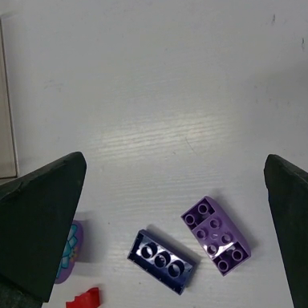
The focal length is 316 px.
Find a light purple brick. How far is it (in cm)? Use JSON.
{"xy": [216, 235], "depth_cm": 28.3}
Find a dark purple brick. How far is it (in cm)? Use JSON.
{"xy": [162, 260], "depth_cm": 30.9}
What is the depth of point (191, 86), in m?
0.323
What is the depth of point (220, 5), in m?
0.320
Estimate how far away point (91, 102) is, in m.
0.363
